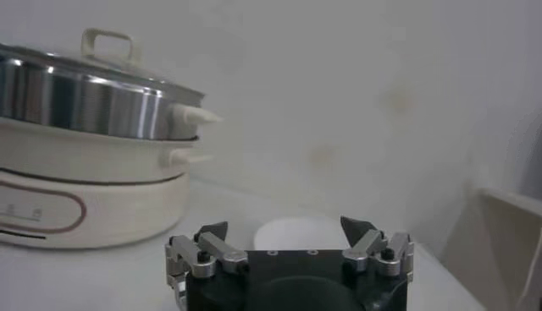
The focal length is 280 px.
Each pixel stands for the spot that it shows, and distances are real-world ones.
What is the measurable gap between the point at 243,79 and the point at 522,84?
662mm

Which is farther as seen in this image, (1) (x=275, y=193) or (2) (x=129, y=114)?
(1) (x=275, y=193)

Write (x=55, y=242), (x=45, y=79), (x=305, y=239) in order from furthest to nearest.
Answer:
(x=305, y=239) > (x=55, y=242) > (x=45, y=79)

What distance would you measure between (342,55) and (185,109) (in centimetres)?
46.6

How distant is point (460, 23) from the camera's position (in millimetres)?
650

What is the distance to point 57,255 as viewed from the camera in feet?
1.080

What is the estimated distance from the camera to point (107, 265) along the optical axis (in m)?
0.330

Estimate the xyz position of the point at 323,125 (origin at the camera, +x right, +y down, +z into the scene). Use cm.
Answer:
(12.7, -8.5, 71.6)

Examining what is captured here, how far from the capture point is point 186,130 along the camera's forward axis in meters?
0.413

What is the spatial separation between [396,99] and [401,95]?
0.60 inches

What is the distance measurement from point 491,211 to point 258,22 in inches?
28.85

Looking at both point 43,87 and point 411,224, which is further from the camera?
point 411,224

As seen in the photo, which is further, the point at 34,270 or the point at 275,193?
the point at 275,193

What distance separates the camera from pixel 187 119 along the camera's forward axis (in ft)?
1.236

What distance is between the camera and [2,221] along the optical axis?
0.320 m

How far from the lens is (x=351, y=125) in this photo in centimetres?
70.7

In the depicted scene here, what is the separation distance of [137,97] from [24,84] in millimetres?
108

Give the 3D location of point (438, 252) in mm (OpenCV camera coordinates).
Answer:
(422, 240, 716)

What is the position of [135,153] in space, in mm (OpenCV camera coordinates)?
(-172, -7, 347)

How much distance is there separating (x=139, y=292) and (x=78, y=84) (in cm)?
23.4

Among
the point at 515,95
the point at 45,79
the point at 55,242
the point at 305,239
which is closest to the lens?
the point at 45,79

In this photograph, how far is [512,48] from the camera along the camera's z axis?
0.643 m

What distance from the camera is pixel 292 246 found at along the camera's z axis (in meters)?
0.473
